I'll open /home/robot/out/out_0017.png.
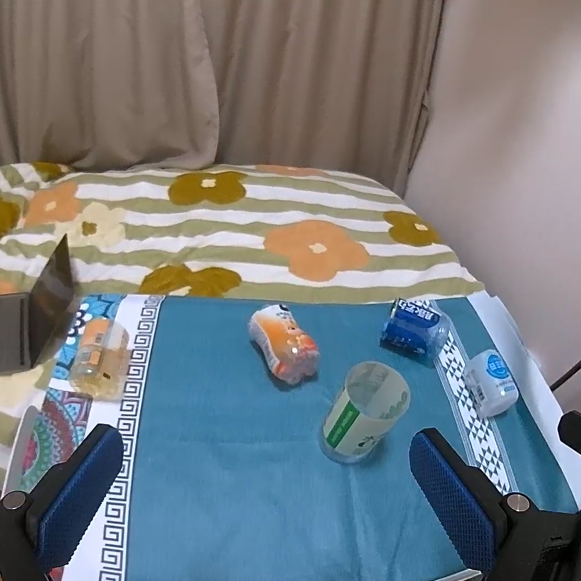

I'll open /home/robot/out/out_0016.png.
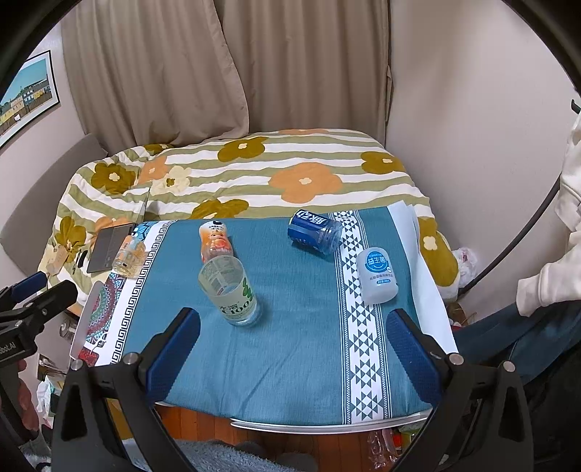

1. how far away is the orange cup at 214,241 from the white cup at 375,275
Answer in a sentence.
The direct distance between the white cup at 375,275 and the orange cup at 214,241 works out to 10.8 inches.
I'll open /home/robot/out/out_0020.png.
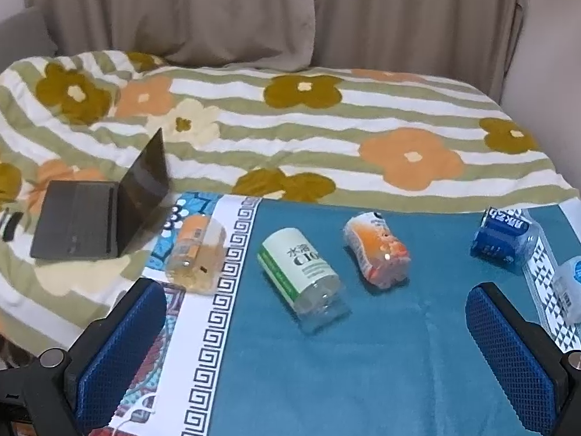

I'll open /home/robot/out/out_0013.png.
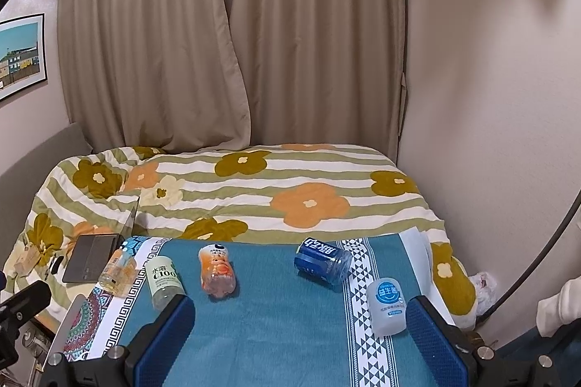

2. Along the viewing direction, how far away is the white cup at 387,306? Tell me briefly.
The depth of the white cup at 387,306 is 13.2 inches.
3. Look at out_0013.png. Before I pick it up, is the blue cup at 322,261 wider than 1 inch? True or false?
true
